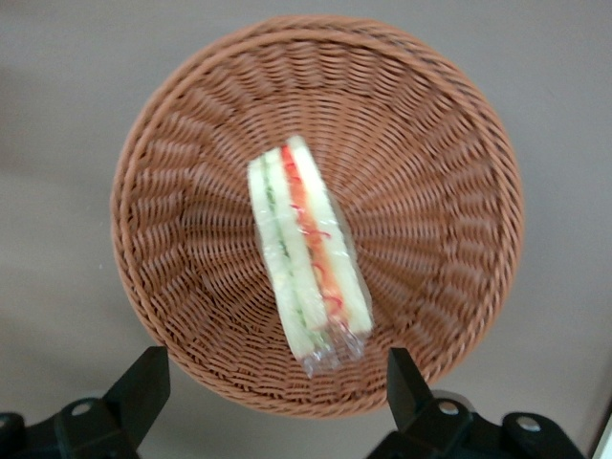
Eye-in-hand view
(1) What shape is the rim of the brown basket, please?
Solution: Round, like a circle
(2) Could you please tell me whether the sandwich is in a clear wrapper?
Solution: Yes, it is.
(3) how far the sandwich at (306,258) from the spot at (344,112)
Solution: 0.128 m
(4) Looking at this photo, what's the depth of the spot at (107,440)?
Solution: 0.085 m
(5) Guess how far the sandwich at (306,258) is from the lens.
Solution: 0.220 m
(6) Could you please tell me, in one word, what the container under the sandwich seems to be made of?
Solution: Wicker
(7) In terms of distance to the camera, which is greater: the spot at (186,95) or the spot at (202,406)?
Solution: the spot at (202,406)
